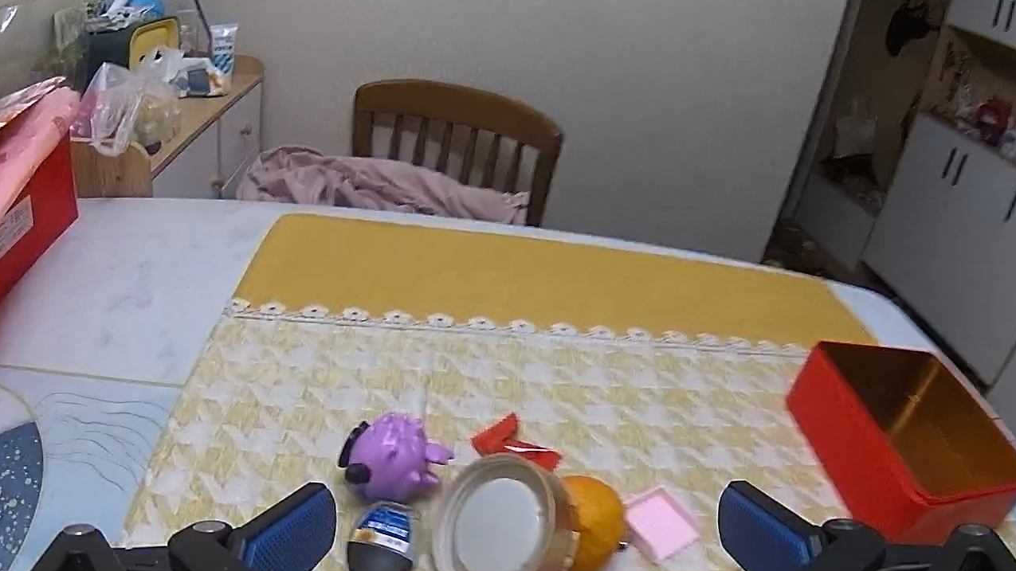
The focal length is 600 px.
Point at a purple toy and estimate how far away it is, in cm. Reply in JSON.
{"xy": [385, 456], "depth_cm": 31.0}
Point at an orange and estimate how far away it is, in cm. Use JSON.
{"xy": [598, 506], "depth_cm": 30.1}
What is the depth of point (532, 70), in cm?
118.3
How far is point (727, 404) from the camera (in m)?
0.478
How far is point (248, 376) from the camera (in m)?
0.396
